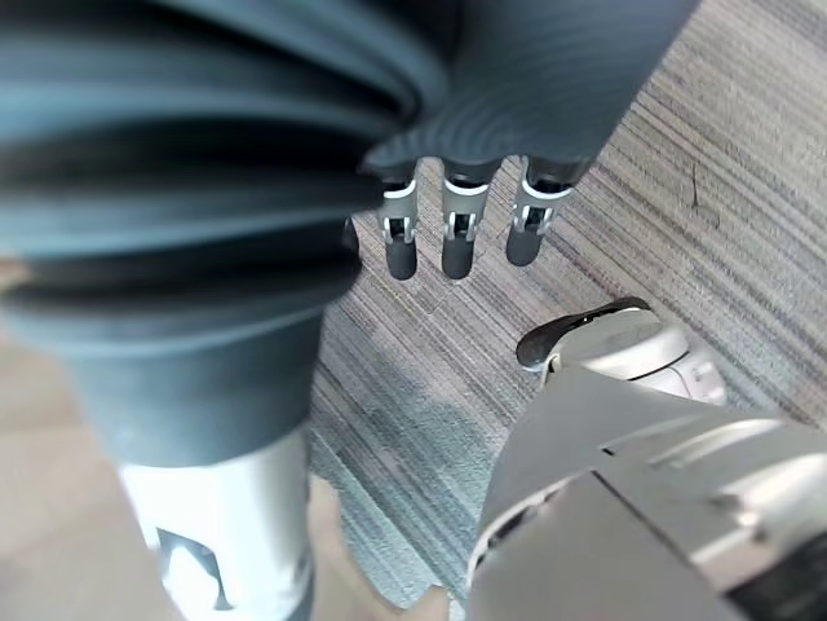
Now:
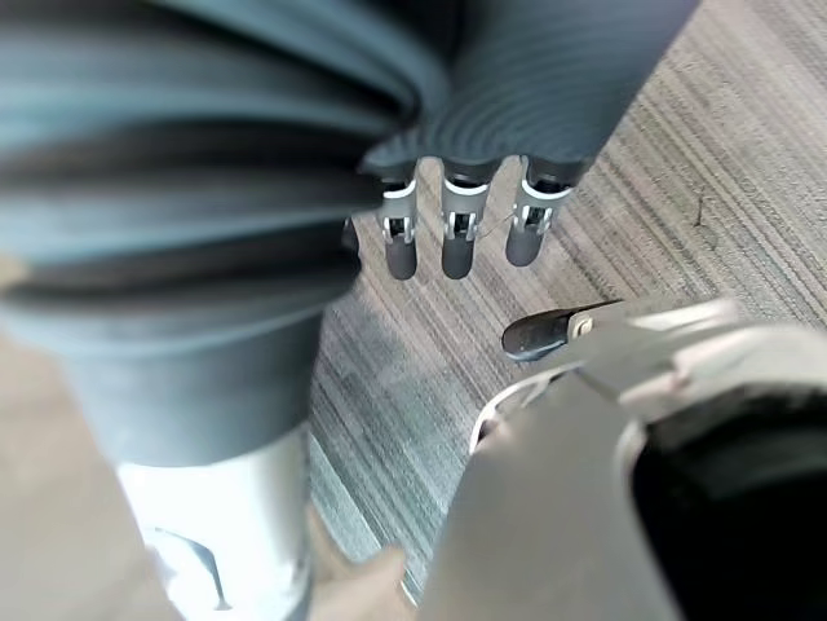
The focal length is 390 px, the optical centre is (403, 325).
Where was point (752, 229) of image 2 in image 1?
[754, 199]
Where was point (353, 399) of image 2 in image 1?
[383, 433]
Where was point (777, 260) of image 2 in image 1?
[787, 227]
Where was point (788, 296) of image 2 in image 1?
[805, 261]
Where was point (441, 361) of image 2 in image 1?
[460, 384]
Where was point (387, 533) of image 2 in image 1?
[436, 559]
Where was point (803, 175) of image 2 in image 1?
[798, 132]
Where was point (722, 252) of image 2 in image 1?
[727, 229]
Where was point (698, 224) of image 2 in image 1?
[695, 205]
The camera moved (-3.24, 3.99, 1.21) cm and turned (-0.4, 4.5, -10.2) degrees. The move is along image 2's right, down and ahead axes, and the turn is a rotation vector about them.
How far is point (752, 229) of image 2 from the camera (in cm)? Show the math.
Match in image 1: (754, 199)
Lens distortion: small
Without the rotation = (754, 199) rotated by (0.4, -4.5, 10.2) degrees = (718, 262)
Parallax in x = 718 - 752 = -34 px
Pixels from centre = 718 - 403 = 315 px
Depth = (focal length * move right - pixels from centre * move ahead) / parallax = (390 * (-3.24) - 315 * 1.21) / (-34) = (-1263.6 - 381.15) / (-34) = -1644.75 / (-34) = 48.4 cm
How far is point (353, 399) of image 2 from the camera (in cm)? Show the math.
Match in image 1: (383, 433)
Lens distortion: small
Without the rotation = (383, 433) rotated by (0.4, -4.5, 10.2) degrees = (334, 423)
Parallax in y = 423 - 399 = 24 px
Pixels from centre = 423 - 325 = 98 px
Depth = (focal length * move down - pixels from centre * move ahead) / parallax = (390 * 3.99 - 98 * 1.21) / 24 = (1556.1 - 118.58) / 24 = 1437.52 / 24 = 59.9 cm
